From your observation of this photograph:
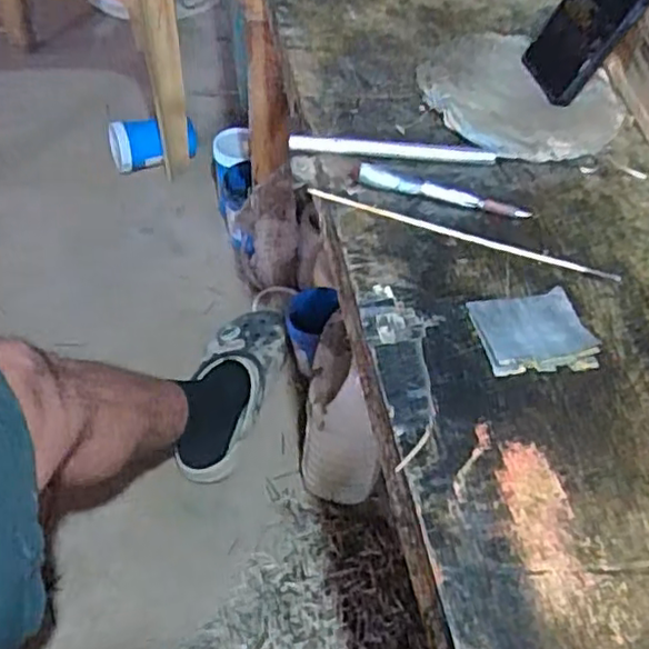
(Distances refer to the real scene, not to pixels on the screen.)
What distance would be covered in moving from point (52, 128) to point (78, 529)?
0.803m

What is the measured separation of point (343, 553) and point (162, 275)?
0.557m

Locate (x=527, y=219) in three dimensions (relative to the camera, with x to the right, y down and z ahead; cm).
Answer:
(14.8, -7.7, 53.2)

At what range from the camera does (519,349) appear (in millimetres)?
452

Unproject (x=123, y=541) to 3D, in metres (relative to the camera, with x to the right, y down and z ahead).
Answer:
(-0.252, 0.273, 0.904)

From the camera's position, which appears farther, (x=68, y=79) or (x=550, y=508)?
(x=68, y=79)

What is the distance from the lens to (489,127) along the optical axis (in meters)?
0.590

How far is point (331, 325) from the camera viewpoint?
2.846 feet

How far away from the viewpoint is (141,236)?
4.074 ft

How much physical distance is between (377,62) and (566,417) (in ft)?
1.210

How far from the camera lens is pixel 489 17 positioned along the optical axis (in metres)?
0.700

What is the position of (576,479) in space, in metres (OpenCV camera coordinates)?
(0.141, 0.087, 0.411)

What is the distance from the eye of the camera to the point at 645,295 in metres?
0.502

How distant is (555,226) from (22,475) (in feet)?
1.407

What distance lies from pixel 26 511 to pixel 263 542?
1.393 ft

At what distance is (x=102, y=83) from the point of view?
1431 mm

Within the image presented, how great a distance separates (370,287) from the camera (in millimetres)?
483

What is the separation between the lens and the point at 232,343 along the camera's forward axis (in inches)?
40.60

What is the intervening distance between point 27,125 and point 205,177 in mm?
392

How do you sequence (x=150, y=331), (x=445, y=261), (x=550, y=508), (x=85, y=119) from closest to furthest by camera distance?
1. (x=550, y=508)
2. (x=445, y=261)
3. (x=150, y=331)
4. (x=85, y=119)

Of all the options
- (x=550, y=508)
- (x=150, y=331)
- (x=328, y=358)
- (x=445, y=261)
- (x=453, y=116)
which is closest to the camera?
(x=550, y=508)

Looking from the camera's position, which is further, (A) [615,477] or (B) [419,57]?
(B) [419,57]
